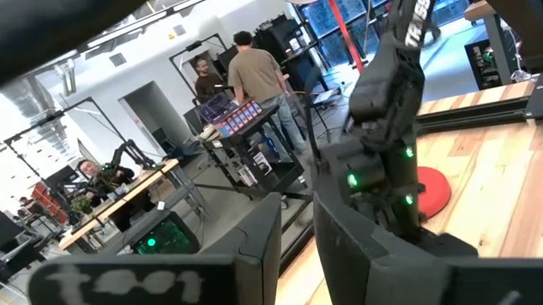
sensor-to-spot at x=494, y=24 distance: 1.6 meters
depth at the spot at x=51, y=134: 3.8 meters
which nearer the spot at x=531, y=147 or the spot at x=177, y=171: the spot at x=531, y=147
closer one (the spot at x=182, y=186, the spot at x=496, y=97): the spot at x=496, y=97
